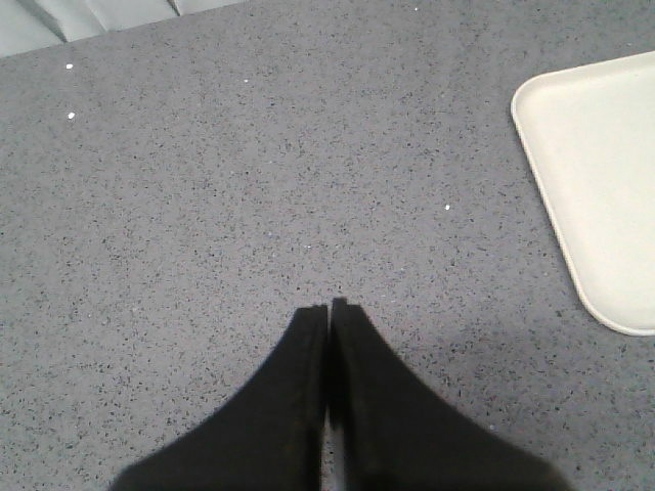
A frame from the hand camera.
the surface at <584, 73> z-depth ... 16 inches
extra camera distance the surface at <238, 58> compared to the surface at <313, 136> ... 3 inches
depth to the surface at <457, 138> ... 17 inches
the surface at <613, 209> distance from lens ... 14 inches
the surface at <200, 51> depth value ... 21 inches
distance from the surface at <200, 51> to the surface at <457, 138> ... 12 inches
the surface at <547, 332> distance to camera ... 13 inches
